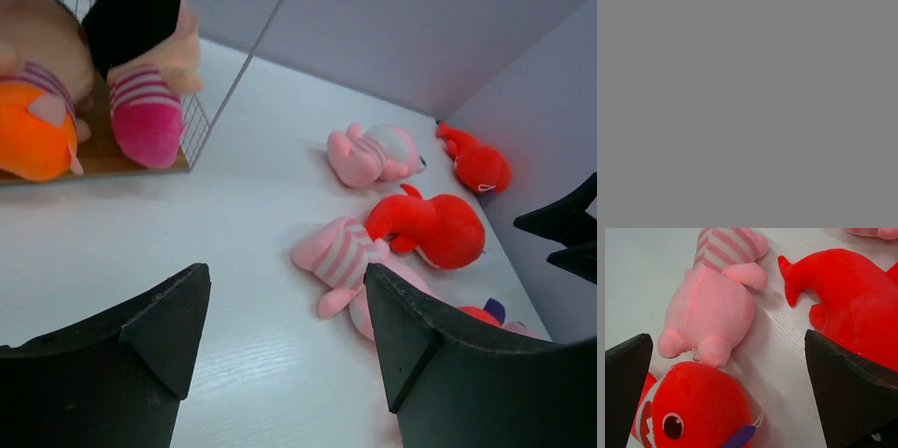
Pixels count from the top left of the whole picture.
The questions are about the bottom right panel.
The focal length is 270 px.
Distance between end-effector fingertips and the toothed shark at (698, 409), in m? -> Approximately 0.118 m.
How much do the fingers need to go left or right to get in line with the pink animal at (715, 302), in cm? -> Probably 1.8 cm to the left.
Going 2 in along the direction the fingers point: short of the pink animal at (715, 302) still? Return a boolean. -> True
